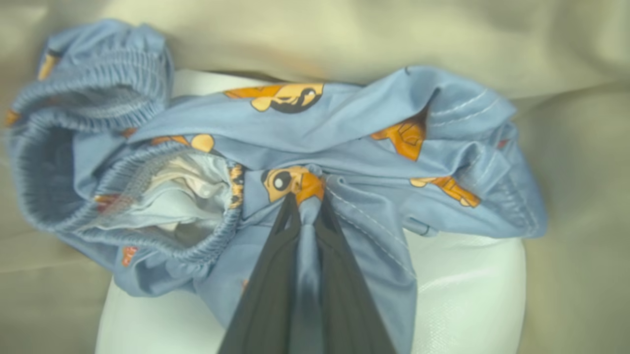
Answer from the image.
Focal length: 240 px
1. So how far away from us is the surface at (268, 156) in this picture?
A. 0.230 metres
B. 0.119 metres
B.
